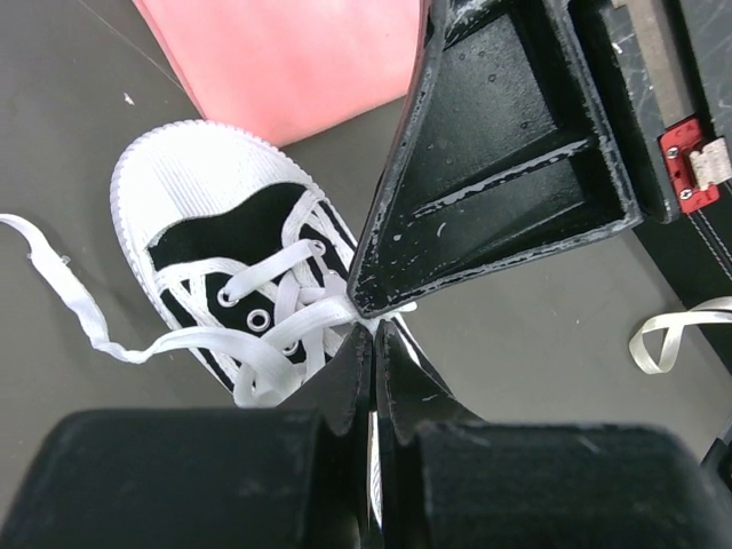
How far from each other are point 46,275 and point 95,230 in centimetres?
2.8

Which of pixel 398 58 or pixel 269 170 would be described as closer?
pixel 269 170

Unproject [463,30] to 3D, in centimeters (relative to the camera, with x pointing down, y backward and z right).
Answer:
(-5.4, -9.9, 2.0)

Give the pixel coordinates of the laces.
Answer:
(183, 341)

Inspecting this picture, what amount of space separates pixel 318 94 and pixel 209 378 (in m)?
0.16

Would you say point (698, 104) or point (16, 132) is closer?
point (698, 104)

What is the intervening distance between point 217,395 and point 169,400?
0.02m

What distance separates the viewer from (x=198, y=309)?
170 millimetres

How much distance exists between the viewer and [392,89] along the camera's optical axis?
0.27 metres

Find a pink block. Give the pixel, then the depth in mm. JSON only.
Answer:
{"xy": [297, 57], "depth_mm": 248}

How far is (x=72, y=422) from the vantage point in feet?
0.11

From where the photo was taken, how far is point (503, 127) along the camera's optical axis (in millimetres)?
111

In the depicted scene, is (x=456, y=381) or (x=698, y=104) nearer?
(x=698, y=104)

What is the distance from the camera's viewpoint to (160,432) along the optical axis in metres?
0.03

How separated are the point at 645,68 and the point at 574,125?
2.0 centimetres

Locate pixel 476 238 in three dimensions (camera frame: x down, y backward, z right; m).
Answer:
(-0.010, -0.124, 0.029)

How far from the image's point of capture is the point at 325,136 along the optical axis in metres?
0.26

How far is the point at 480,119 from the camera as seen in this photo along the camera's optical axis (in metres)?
0.11

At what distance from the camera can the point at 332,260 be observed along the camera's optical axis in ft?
0.65
